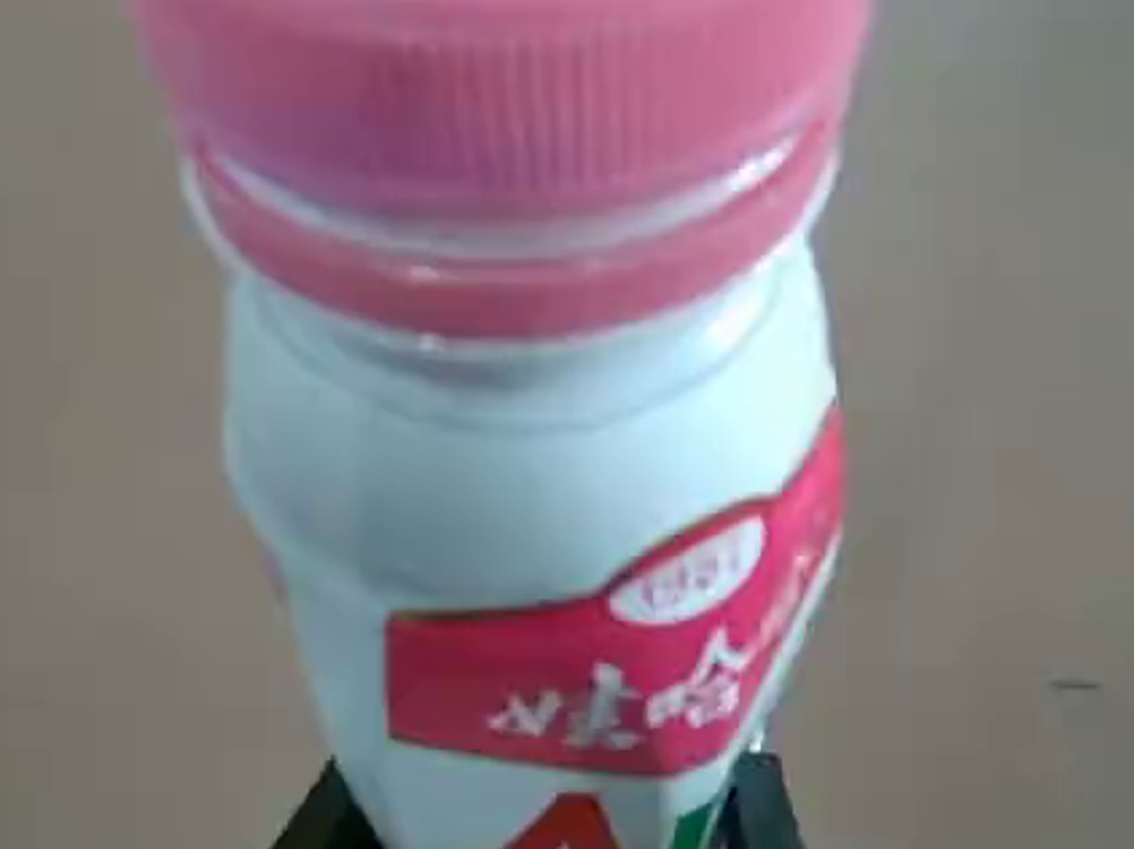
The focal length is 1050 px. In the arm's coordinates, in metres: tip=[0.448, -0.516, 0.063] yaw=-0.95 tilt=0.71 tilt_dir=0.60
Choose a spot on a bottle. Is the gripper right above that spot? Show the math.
Bottle: at (557, 452)
Going straight down, the gripper lands at: (559, 801)
Gap right in the picture ≈ 0.004 m
Gap up in the picture ≈ -0.005 m, after correcting for the viewing angle (in raw pixels, the point is above the landing spot)
Picture right, in the arm's axes = (cos(yaw), sin(yaw)) = (cos(-0.95), sin(-0.95)) = (0.582, -0.813)
Picture up, in the arm's axes = (-sin(yaw), cos(yaw)) = (0.813, 0.582)
Move = gap right × picture right + gap up × picture up = 0.004 × (0.582, -0.813) + (-0.005) × (0.813, 0.582) = (-0.002, -0.006) m
Target = tip + move = (0.448, -0.516) + (-0.002, -0.006) = (0.446, -0.522) m
Distance to move = √((-0.002)² + (-0.006)²) = 0.006 m
Lined up (within 0.02 m)? 0.006 < 0.02, so yes
